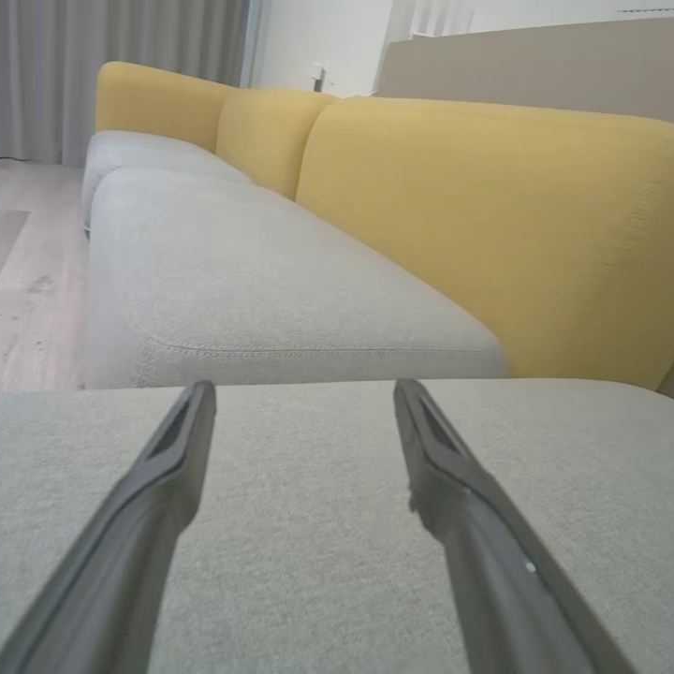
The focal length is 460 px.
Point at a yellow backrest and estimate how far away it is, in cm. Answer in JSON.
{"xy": [561, 213], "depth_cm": 65.9}
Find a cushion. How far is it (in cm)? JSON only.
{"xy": [245, 298], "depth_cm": 55.2}
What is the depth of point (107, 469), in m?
0.23
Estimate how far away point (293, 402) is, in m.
0.34
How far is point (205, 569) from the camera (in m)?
0.19
